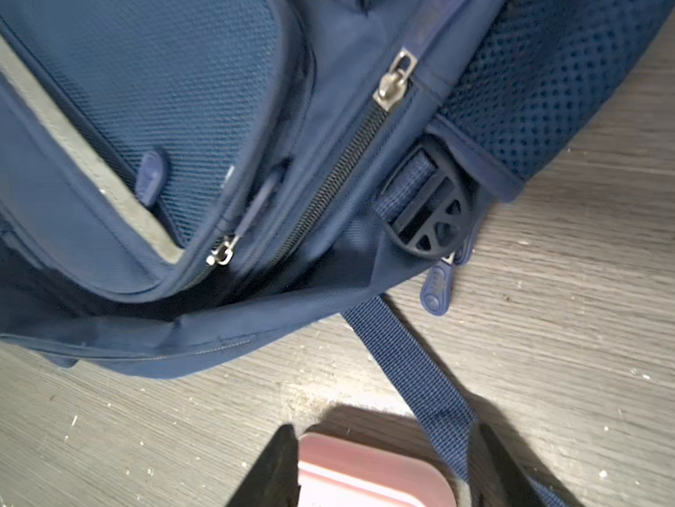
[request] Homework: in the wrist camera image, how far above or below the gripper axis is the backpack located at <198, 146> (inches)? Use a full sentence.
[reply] To line the gripper up with the backpack located at <198, 146> in its own frame, it must move 1.8 in up.
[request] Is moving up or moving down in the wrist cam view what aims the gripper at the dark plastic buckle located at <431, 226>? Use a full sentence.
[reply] Per the wrist feed, pointing the jaws at the dark plastic buckle located at <431, 226> needs a move up.
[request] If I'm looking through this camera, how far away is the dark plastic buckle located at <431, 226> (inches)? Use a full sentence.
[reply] The dark plastic buckle located at <431, 226> sits 5.1 in from the camera.
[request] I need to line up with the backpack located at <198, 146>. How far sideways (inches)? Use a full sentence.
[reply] To line the gripper up with the backpack located at <198, 146>, it needs to move 2.9 in to the left.
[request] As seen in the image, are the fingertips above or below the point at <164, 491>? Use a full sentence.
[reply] In the image, the fingertips are above the point at <164, 491>.
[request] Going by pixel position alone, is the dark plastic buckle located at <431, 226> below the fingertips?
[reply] No.
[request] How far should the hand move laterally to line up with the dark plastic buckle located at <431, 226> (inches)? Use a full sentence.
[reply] In the left-right direction, the dark plastic buckle located at <431, 226> is displaced from the claw by 0.4 in to the right.
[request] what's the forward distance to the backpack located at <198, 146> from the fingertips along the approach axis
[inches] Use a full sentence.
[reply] Ignoring sideways offset, the backpack located at <198, 146> is ahead of the fingertips along the gripper's axis by 3.0 in.
